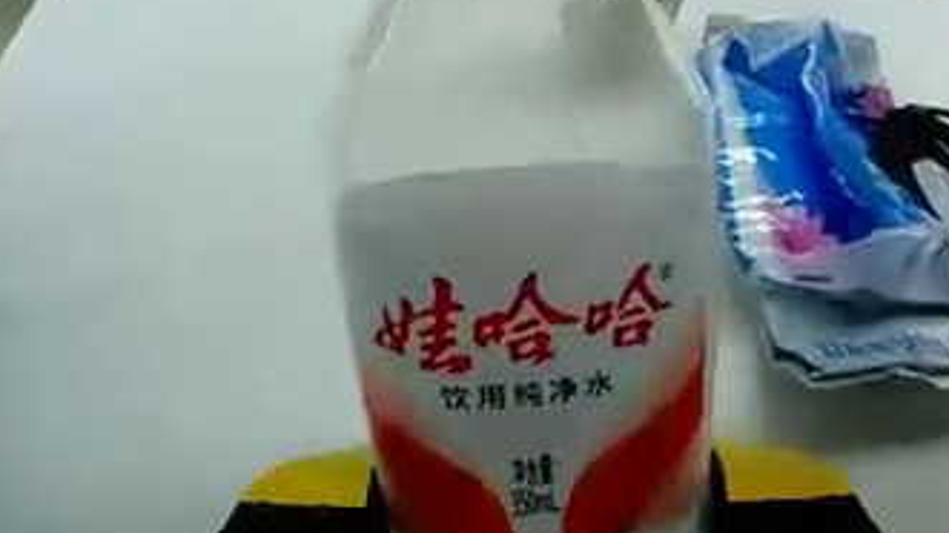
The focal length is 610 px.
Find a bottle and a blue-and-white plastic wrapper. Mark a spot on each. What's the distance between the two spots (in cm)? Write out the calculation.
Bottle: pixel (523, 170), depth ~ 6.6 cm
Blue-and-white plastic wrapper: pixel (855, 273), depth ~ 18.1 cm
Difference across the image ~ 10.9 cm
Depth difference = 18.1 - 6.6 = 11.5 cm
Total distance = sqrt(difference across the image**2 + depth difference**2) = sqrt(10.9**2 + 11.5**2) = 15.8 cm
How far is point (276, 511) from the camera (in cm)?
7.7
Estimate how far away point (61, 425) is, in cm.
14.1
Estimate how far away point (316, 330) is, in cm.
18.3
